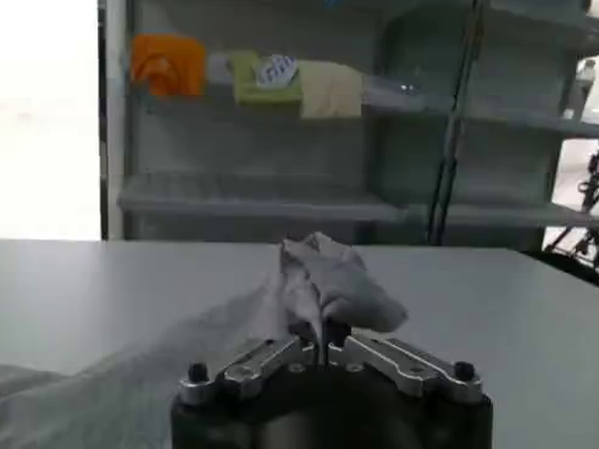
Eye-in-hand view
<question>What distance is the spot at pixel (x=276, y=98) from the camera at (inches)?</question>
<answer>~43.8 in</answer>
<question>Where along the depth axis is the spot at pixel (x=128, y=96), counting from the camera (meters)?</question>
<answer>~1.352 m</answer>
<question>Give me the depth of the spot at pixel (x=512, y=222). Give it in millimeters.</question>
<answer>~1517 mm</answer>
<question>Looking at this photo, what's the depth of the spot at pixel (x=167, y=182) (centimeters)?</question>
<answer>~131.1 cm</answer>
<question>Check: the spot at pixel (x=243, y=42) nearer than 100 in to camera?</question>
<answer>yes</answer>
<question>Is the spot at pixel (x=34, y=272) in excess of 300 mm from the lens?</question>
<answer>yes</answer>
